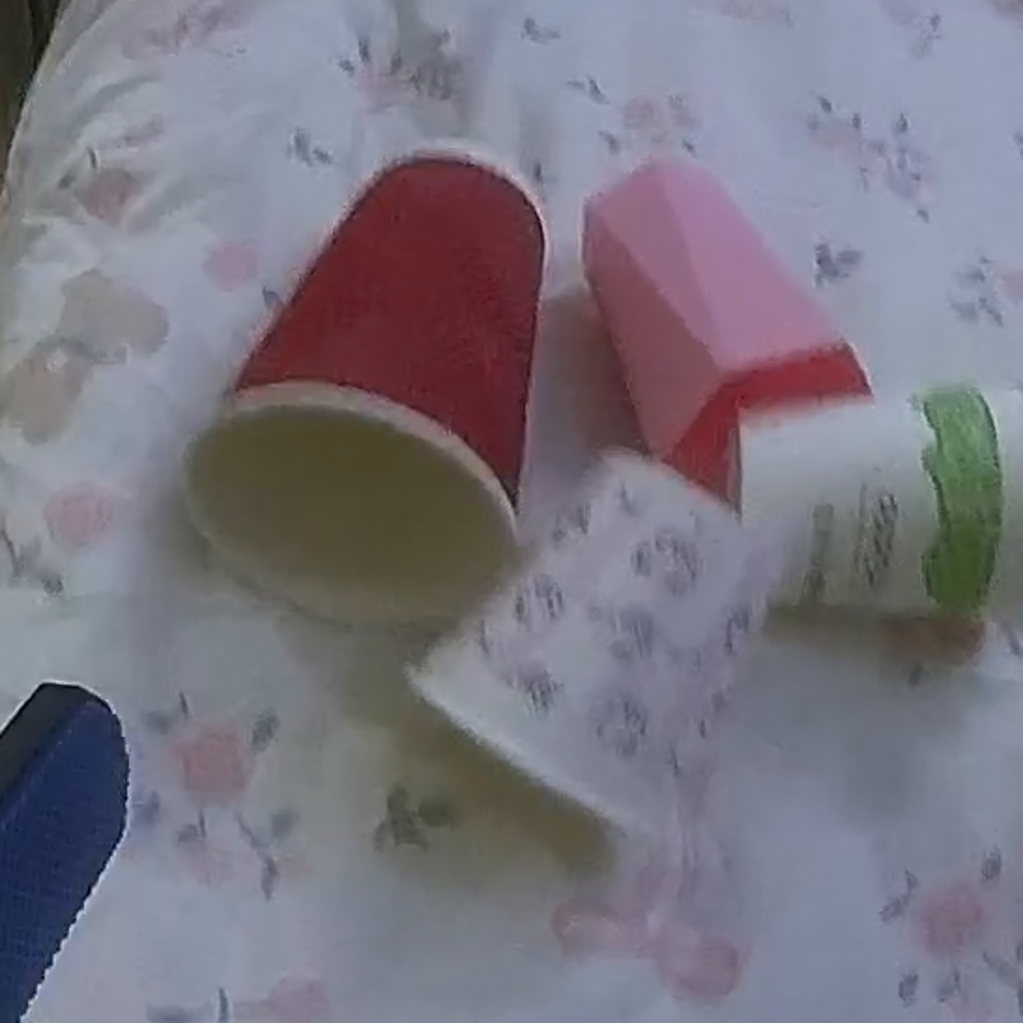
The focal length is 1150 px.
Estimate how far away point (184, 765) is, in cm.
26.3
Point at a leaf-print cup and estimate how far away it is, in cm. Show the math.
Location: (590, 672)
Endpoints: (523, 771), (718, 503)
Apparent span = sqrt((718 - 523)^2 + (771 - 503)^2) = 331 px
True span ≈ 7.1 cm
Distance = focal length * true span / apparent span = 1150 * 7.1 / 331 = 24.7 cm
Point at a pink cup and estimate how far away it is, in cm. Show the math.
Location: (713, 333)
Endpoints: (624, 375), (778, 258)
Apparent span = sqrt((778 - 624)^2 + (375 - 258)^2) = 193 px
True span ≈ 5.6 cm
Distance = focal length * true span / apparent span = 1150 * 5.6 / 193 = 33.4 cm
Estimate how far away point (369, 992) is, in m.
0.236
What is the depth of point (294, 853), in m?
0.258
